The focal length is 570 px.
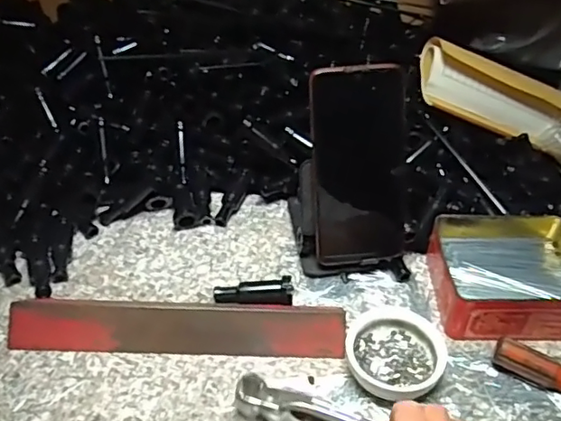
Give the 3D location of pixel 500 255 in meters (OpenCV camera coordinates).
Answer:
(0.201, 0.041, 0.518)

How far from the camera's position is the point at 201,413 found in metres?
0.418

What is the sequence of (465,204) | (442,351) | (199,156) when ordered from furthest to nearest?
1. (199,156)
2. (465,204)
3. (442,351)

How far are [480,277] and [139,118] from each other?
14.77 inches

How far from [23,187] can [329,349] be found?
33.1 cm

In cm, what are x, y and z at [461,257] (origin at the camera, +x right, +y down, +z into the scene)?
(16.3, 4.3, 51.2)

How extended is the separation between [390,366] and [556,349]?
0.475ft

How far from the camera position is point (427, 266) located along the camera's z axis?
52.5 centimetres

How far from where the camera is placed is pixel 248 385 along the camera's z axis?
0.411 m

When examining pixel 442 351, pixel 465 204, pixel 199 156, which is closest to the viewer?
pixel 442 351

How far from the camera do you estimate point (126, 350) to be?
0.458m

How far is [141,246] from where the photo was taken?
0.548m

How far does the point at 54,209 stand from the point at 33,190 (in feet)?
0.089

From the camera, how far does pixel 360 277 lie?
0.516m

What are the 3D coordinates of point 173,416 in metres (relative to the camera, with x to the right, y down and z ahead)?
(-0.076, 0.147, 0.416)

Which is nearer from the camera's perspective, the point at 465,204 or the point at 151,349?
the point at 151,349

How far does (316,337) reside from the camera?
45.2cm

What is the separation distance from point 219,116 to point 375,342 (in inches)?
11.09

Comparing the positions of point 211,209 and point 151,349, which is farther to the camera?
point 211,209

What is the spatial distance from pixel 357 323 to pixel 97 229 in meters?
0.270

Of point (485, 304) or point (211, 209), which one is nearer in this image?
point (485, 304)

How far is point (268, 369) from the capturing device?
44.4cm

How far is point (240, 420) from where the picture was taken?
413 mm
